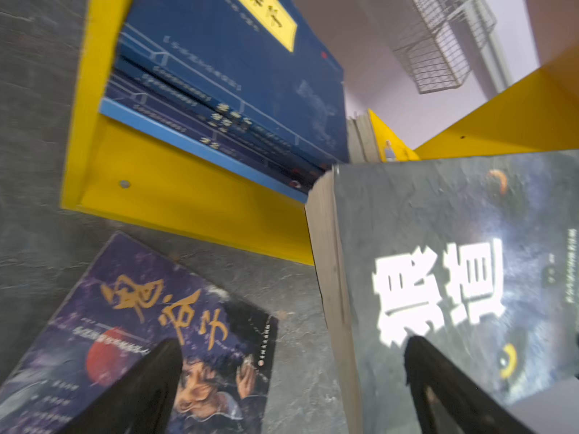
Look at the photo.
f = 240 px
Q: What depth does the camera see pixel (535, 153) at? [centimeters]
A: About 16.1cm.
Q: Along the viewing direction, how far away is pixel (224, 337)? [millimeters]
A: The depth is 265mm.
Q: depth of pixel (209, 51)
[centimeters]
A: 15.5cm or so.
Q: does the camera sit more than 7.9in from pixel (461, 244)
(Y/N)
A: N
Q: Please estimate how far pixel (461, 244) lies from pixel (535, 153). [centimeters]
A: Approximately 7.9cm.
